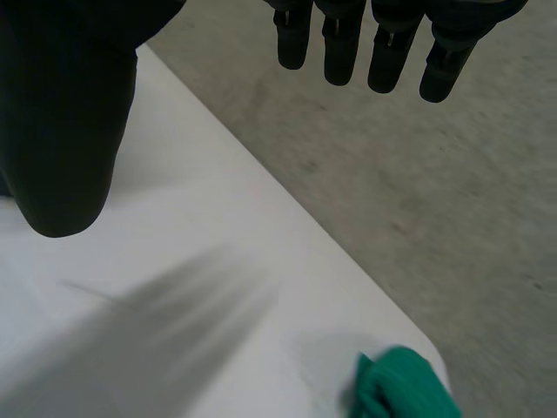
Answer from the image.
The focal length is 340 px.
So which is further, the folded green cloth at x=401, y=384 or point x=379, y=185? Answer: Point x=379, y=185.
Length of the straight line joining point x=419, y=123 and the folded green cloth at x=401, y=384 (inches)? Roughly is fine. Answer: About 18in.
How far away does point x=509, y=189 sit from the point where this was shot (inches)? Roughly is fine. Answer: About 23in.
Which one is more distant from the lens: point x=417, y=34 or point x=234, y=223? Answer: Point x=417, y=34.
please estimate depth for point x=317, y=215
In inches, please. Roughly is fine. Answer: About 28in.
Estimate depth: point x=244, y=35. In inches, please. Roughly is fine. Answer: About 28in.
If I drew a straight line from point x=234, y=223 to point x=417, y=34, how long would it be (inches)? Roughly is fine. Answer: About 18in.
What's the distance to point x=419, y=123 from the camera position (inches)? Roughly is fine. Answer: About 24in.
